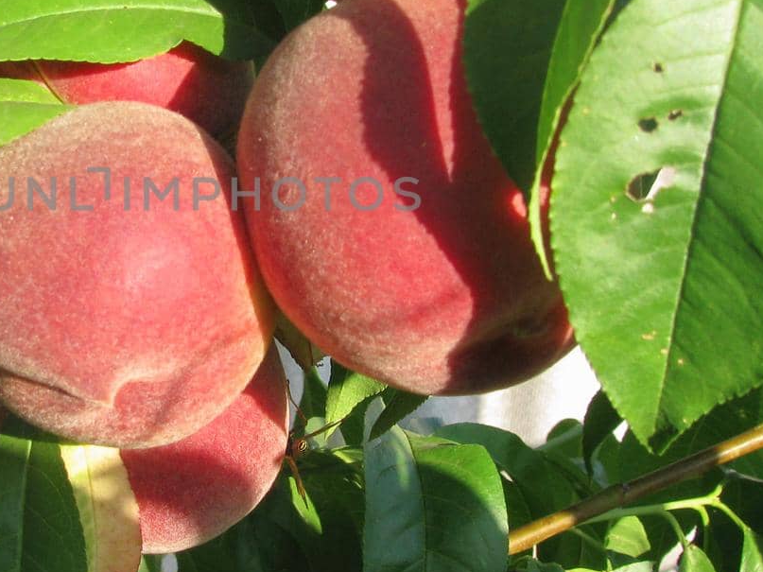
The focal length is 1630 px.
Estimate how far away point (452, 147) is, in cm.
31.0
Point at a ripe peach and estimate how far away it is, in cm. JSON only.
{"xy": [395, 203], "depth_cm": 31.3}
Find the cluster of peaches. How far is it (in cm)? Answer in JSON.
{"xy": [318, 136], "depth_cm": 31.8}
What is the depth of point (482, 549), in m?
0.426
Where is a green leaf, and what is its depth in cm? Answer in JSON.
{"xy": [714, 139], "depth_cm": 28.5}
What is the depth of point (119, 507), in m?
0.417
